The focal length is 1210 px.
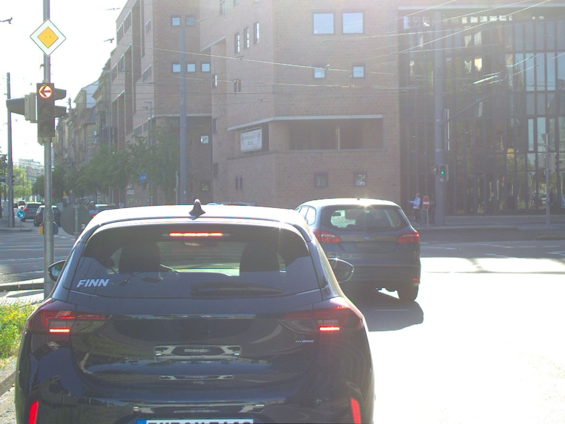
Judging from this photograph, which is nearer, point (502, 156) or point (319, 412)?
point (319, 412)

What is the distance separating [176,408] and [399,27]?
70738 millimetres

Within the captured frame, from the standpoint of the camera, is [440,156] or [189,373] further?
[440,156]

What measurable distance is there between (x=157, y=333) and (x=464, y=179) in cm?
6924

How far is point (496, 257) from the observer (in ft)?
97.3

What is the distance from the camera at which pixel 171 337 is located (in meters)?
5.27

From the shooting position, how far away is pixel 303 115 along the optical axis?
74691mm

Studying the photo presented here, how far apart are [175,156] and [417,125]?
1577 centimetres

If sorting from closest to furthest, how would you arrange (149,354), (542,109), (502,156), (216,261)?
(149,354) → (216,261) → (542,109) → (502,156)

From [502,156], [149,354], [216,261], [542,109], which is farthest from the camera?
[502,156]

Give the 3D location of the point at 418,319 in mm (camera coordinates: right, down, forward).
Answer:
(1675, 1316, 14940)

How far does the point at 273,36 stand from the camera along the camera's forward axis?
253 ft

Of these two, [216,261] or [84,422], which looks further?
[216,261]

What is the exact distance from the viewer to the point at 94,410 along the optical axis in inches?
209

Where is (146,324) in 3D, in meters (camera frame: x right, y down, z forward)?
(-0.60, 0.49, 5.33)

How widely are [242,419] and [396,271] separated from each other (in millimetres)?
10936

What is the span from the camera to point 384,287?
16.1 metres

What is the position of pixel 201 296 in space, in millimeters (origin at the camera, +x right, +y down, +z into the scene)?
(-357, 373, 5347)

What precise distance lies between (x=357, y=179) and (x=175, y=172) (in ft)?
39.0

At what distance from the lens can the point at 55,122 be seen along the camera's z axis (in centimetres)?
1791

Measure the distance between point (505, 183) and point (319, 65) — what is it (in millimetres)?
13338

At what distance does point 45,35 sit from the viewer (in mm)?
18024

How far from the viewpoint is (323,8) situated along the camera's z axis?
245 ft
